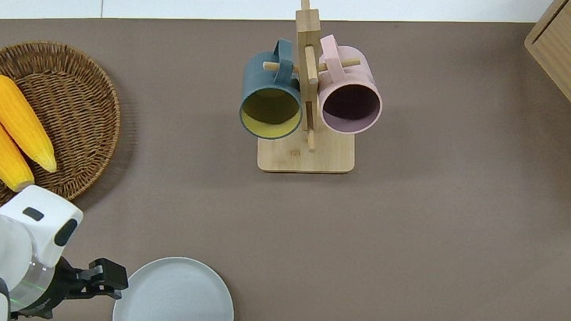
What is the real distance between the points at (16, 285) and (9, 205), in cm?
9.5
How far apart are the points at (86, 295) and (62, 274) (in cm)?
6.7
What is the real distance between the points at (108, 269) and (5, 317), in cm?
18.5
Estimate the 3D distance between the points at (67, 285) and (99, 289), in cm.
6.6
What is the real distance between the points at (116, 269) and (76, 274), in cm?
4.9
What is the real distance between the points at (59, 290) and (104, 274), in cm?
5.4
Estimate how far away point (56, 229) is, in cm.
54.5
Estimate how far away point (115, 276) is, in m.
0.653
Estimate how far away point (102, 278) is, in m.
0.626
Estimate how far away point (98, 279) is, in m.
0.629
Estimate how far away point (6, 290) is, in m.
0.464
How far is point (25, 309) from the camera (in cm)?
57.3
